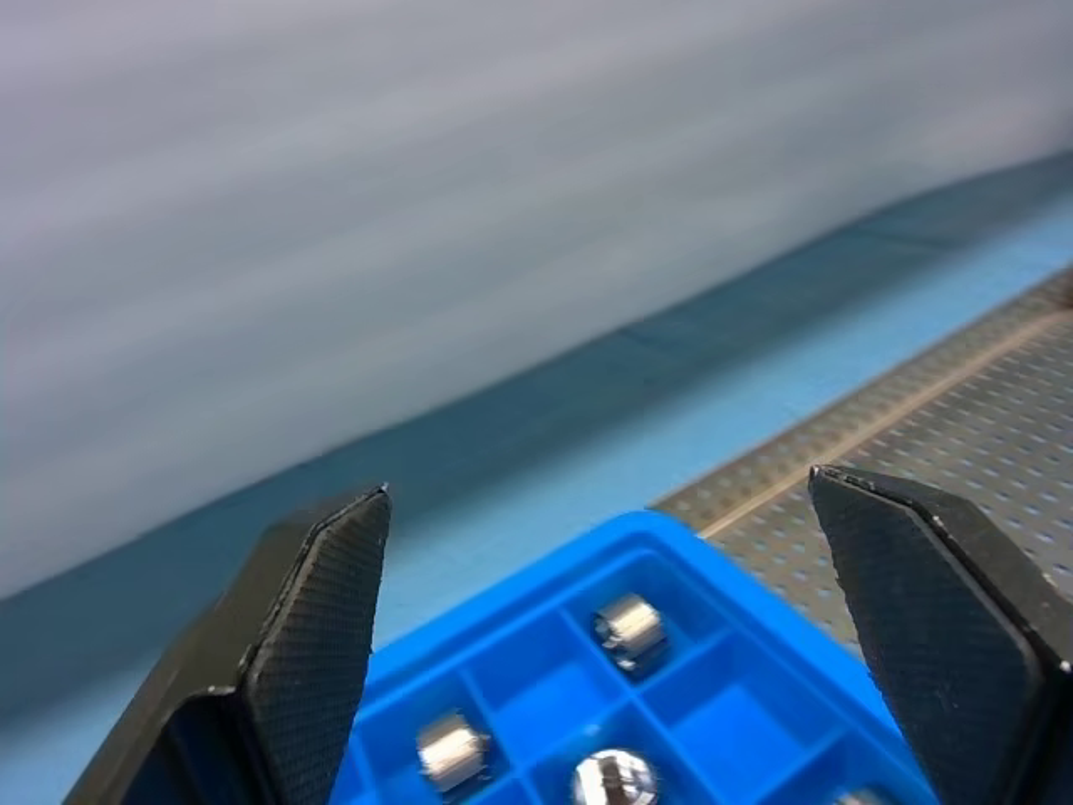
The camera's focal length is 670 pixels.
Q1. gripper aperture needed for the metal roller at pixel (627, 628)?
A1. 1.1 in.

